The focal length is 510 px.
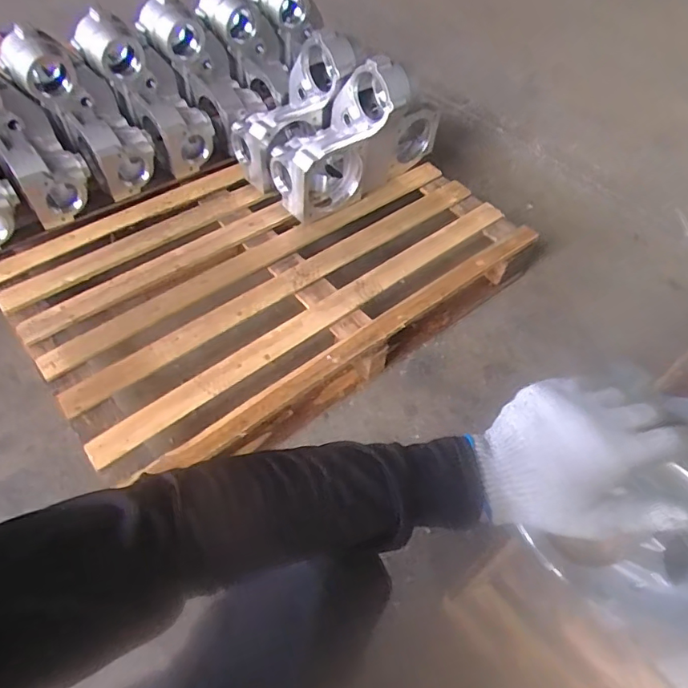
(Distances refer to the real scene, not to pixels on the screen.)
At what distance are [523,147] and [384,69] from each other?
782 mm

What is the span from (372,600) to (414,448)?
8.50 inches

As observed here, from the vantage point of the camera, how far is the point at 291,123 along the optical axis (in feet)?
4.07

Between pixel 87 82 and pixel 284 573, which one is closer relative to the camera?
pixel 284 573

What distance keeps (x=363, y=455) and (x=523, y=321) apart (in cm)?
102.5

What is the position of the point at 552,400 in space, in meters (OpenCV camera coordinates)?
(0.149, 0.040, 0.369)

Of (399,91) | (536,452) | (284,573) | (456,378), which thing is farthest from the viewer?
(456,378)

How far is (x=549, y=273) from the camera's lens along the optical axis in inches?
53.24

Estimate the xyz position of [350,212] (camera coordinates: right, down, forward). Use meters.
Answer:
(0.015, -0.331, 1.291)

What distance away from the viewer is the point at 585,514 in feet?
1.13

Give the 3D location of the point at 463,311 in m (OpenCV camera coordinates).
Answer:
(0.300, -0.082, 1.298)

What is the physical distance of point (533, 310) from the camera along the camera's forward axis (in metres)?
1.30

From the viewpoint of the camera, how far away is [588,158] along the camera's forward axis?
1696mm

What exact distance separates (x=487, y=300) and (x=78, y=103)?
3.597ft

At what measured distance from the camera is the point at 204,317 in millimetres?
1087

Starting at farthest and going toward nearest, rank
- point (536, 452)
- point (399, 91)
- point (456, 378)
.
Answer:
point (456, 378) > point (399, 91) > point (536, 452)

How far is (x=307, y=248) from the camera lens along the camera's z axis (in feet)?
4.05

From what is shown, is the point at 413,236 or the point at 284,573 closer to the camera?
the point at 284,573

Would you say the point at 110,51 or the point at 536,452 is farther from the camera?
the point at 110,51

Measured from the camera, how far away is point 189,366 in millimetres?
1193

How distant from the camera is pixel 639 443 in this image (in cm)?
34.2

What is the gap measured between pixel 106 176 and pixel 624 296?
1.27m

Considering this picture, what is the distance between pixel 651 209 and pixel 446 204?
70.8cm
